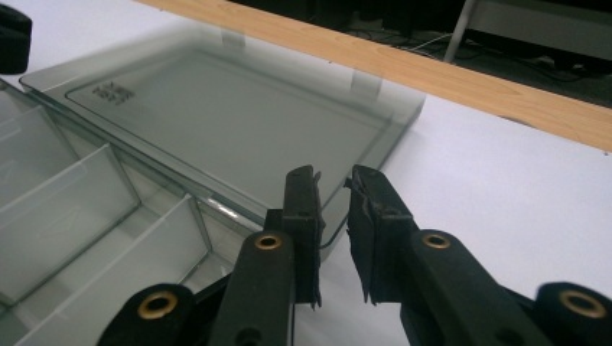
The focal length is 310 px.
The photo places the spot at pixel (254, 52) at a depth of 266 mm.
Seen from the camera, the lid located at (238, 123) lies at a depth of 201 mm.
A string stretched from the lid located at (238, 123) to the spot at pixel (254, 52) would measure 97 mm.
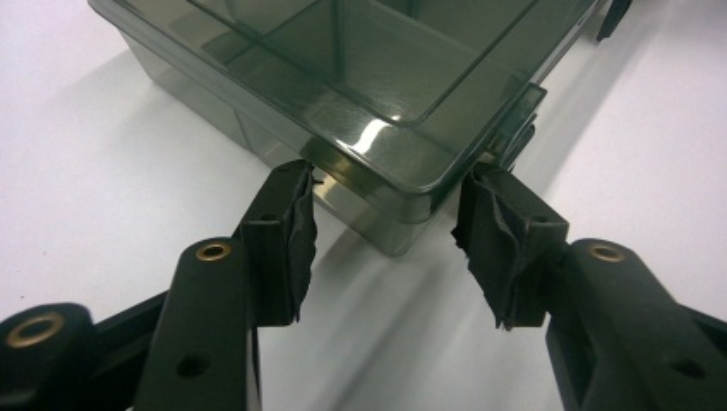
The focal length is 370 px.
The photo places the box located at (378, 77) at a depth of 86 mm.
Seen from the camera, the spot at pixel (489, 122) lies at a depth of 80 mm.
A string stretched from the box located at (378, 77) to the spot at pixel (127, 74) would measure 122 mm.
